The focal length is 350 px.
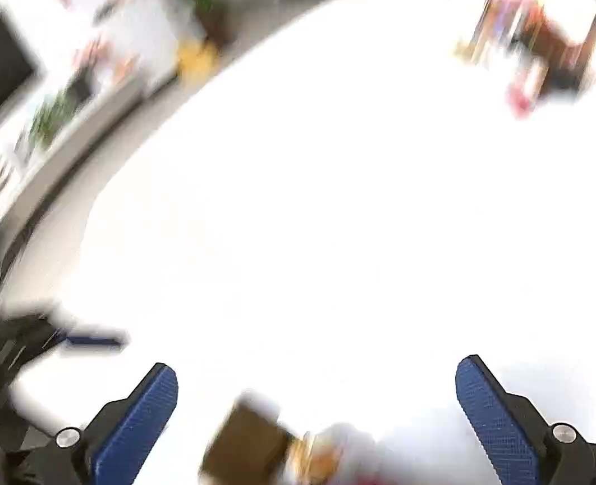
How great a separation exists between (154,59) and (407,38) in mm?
2539

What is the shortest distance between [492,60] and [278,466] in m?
0.862

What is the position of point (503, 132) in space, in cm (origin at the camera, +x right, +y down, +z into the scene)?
(17.6, -9.9, 25.1)

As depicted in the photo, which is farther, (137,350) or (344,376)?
(137,350)

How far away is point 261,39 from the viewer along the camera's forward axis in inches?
99.99

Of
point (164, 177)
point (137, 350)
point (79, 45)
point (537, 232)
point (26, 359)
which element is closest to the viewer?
point (26, 359)

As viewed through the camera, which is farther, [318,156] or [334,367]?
[318,156]

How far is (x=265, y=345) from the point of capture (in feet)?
0.693

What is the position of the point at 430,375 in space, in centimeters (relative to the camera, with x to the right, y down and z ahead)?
(7.2, 7.2, 16.9)

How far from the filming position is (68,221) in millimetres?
1844

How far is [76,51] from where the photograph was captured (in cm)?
177.0

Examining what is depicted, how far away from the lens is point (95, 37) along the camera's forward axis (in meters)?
1.827

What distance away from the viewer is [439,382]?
0.540ft

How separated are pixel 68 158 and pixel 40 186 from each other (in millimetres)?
285

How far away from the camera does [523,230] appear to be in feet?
0.646

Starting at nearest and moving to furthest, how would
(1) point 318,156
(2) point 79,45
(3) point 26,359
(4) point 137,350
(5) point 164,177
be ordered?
(3) point 26,359, (4) point 137,350, (1) point 318,156, (5) point 164,177, (2) point 79,45

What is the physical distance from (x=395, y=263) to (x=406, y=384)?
0.078 m

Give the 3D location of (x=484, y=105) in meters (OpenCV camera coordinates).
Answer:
(0.176, -0.135, 0.278)

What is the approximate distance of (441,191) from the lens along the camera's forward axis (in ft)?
0.771

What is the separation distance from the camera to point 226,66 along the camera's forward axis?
236.7cm

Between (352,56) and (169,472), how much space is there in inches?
45.90

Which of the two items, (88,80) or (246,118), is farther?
(88,80)

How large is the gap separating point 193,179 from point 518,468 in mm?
339
